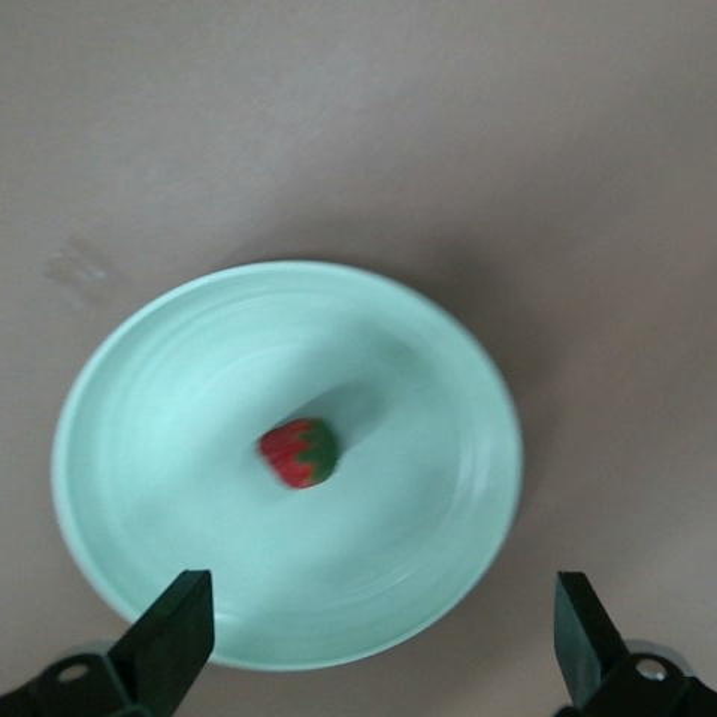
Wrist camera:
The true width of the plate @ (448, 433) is 199 mm.
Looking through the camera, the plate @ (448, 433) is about 275 mm away.
